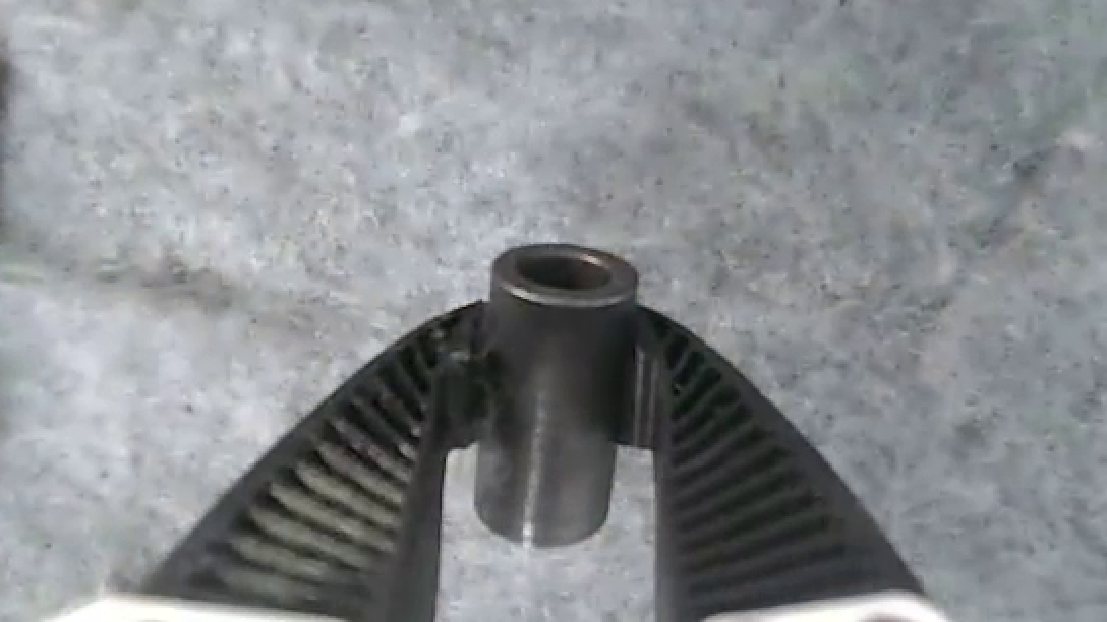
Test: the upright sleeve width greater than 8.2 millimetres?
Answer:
yes
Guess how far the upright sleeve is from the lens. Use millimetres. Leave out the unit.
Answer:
114
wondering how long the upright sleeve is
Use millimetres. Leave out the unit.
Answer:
38
